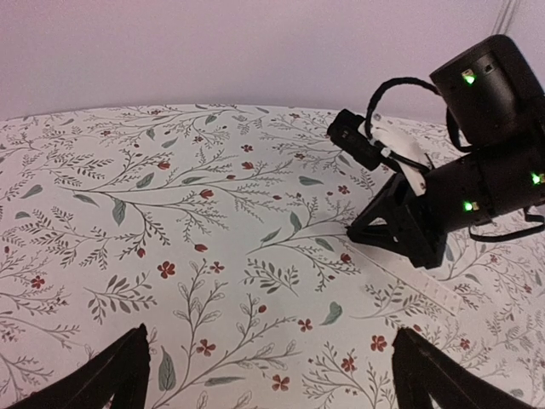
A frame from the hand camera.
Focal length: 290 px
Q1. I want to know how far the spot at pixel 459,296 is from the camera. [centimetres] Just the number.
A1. 26.7

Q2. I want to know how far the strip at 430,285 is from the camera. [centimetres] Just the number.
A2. 27.4

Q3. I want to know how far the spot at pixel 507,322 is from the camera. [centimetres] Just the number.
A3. 24.5

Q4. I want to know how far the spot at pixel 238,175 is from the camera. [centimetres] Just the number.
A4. 35.2

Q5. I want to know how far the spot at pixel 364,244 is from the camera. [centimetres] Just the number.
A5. 28.5

